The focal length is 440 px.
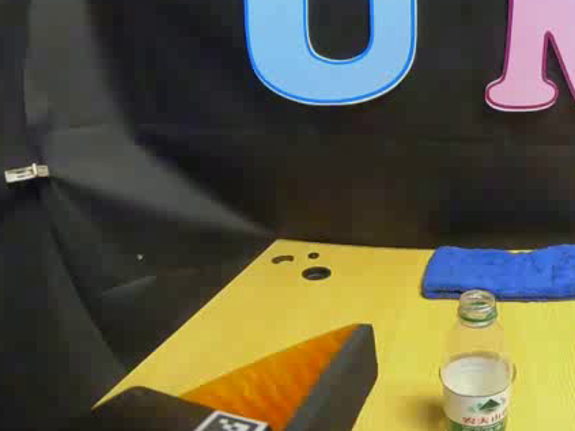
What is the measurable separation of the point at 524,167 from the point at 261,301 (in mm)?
523

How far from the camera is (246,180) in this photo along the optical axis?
2.788 feet

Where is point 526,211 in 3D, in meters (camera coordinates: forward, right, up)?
(0.678, 0.413, -0.002)

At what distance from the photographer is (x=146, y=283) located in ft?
3.135

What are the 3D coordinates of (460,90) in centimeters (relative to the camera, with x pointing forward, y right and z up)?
(60.2, 26.0, 21.8)

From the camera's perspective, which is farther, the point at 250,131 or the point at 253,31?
the point at 250,131

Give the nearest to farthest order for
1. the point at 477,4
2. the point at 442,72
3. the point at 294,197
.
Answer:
the point at 477,4, the point at 442,72, the point at 294,197

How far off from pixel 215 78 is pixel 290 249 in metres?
0.415

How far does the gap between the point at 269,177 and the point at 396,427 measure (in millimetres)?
538

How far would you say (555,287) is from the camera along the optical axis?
0.593 meters

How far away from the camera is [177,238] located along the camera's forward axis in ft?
3.091

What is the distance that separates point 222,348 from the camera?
25.30 inches

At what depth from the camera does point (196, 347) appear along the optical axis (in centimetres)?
64.9

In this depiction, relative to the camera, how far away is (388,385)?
1.719 ft

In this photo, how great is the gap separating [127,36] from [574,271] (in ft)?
3.202

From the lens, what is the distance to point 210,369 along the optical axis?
0.598 metres

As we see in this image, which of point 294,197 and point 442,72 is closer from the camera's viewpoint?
point 442,72

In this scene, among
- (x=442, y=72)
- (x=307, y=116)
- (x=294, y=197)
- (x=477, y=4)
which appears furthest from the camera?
(x=294, y=197)

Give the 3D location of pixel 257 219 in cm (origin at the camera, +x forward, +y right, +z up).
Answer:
(90.1, -6.2, -1.1)

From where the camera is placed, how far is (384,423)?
46.1 cm

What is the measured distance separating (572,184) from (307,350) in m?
0.674

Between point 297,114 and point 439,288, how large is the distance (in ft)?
1.332

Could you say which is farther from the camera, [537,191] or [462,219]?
[462,219]
